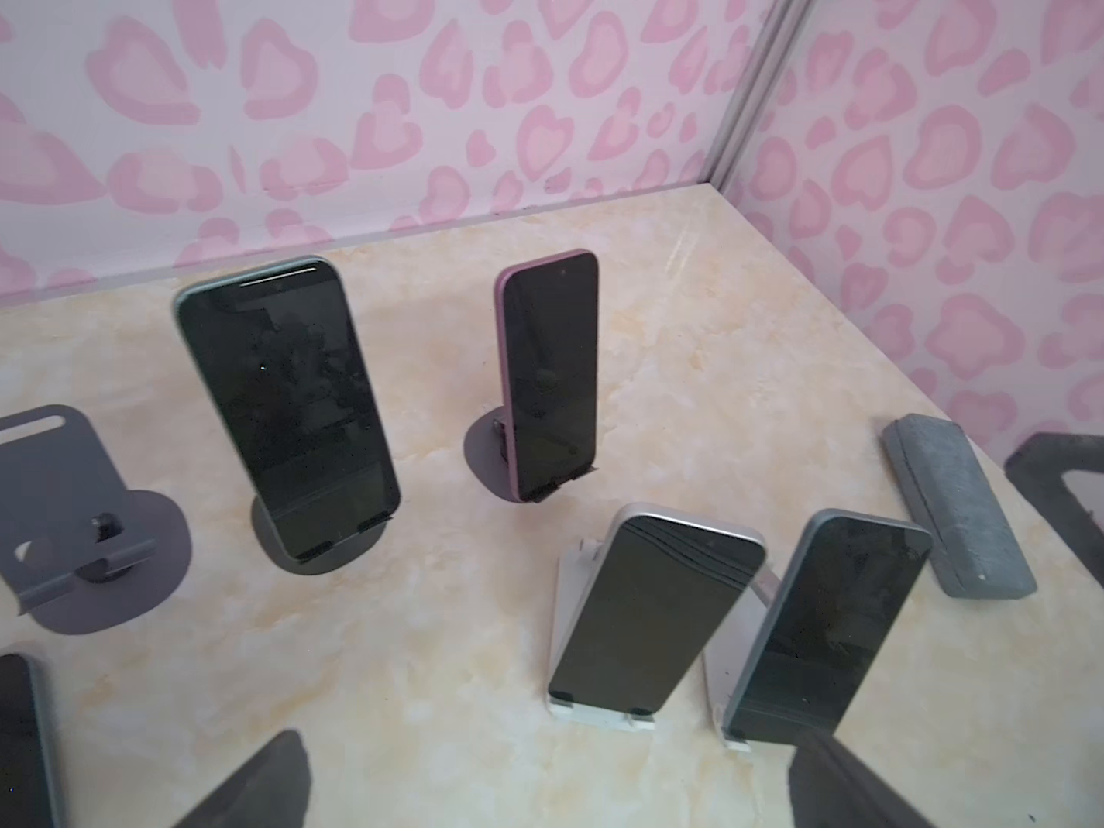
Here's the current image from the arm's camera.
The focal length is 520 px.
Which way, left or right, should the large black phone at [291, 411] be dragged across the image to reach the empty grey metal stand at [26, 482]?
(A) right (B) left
B
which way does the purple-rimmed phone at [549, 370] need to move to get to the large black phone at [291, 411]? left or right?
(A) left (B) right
A
